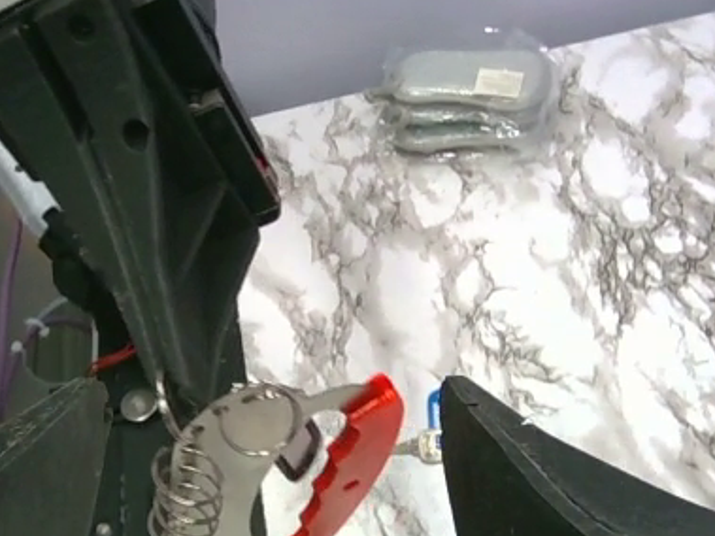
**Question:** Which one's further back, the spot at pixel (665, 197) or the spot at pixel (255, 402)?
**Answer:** the spot at pixel (665, 197)

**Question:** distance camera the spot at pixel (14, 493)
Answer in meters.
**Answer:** 0.097 meters

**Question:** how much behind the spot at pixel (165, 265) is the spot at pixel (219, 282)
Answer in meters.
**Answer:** 0.032 meters

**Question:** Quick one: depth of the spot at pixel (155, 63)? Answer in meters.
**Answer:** 0.223 meters

